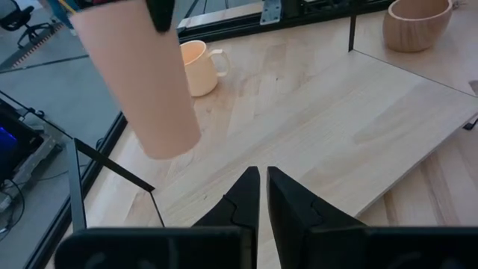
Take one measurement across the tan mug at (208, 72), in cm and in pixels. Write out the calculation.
Physical size ~ 9.9 cm
Endpoints: (202, 41), (212, 90)
Size in pixels = sqrt((212 - 202)**2 + (90 - 41)**2) = 50 px
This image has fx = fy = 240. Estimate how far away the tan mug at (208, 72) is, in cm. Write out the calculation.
Depth = focal length * physical size / size in pixels = 240 * 9.9 / 50 = 47.5 cm
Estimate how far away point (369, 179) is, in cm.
27.0
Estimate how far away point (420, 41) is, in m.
0.40
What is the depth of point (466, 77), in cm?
36.5
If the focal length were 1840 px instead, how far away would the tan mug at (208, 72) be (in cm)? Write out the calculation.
Depth = focal length * physical size / size in pixels = 1840 * 9.9 / 50 = 364.3 cm
